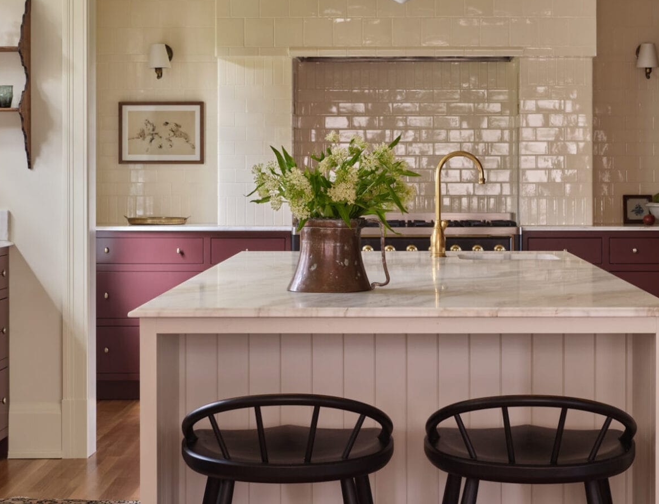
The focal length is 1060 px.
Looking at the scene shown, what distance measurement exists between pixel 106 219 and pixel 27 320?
2.36 metres

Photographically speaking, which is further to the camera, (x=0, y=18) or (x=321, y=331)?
(x=0, y=18)

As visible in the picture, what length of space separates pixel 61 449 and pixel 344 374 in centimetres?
246

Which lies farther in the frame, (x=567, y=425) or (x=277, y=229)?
(x=277, y=229)

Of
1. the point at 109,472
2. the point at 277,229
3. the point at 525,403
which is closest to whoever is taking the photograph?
the point at 525,403

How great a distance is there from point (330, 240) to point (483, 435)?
61 cm

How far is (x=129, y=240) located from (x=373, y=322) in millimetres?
3948

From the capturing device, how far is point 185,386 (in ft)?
9.09

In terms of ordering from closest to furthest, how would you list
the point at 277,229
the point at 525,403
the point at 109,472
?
the point at 525,403, the point at 109,472, the point at 277,229

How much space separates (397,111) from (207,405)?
4740 millimetres

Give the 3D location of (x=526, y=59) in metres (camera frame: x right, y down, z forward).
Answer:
(1.24, -1.22, 6.56)

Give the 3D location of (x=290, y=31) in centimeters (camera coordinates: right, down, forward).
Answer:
(-24, -139, 663)

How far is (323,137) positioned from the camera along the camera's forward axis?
7.15 meters

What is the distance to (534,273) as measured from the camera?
3.15m

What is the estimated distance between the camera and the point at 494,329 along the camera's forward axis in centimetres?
241

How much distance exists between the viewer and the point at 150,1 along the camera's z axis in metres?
7.03

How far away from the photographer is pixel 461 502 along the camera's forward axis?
2.45 meters

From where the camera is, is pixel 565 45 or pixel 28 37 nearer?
pixel 28 37

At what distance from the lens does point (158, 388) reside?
8.27 ft

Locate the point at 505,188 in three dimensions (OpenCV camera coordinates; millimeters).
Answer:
(1156, -421, 6890)

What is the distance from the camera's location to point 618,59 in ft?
22.4

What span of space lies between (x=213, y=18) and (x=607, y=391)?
4.95 m

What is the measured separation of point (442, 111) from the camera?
696 cm
